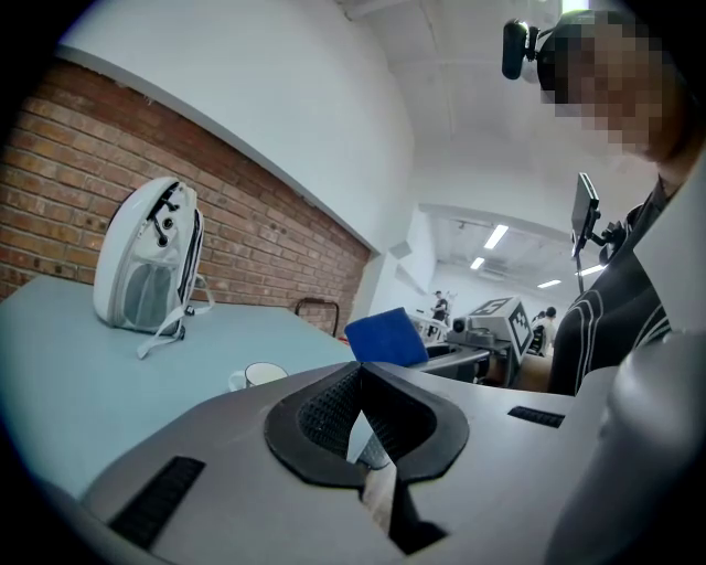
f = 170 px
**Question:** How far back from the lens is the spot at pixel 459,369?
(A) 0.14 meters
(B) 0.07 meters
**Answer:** (A)

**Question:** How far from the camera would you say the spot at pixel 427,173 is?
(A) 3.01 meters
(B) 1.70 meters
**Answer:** (B)

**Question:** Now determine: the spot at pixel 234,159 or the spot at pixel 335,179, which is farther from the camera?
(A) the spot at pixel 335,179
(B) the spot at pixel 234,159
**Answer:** (A)

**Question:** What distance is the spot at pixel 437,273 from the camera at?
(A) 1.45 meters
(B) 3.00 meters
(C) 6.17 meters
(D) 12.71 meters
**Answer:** (C)

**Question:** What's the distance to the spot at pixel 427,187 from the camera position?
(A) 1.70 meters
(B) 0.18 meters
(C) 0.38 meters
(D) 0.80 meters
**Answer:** (A)

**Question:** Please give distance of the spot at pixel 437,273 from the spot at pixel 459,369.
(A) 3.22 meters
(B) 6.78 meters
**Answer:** (B)

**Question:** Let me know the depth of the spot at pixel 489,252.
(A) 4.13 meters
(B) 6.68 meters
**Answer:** (A)

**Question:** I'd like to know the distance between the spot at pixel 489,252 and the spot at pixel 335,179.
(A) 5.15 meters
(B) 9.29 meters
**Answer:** (A)

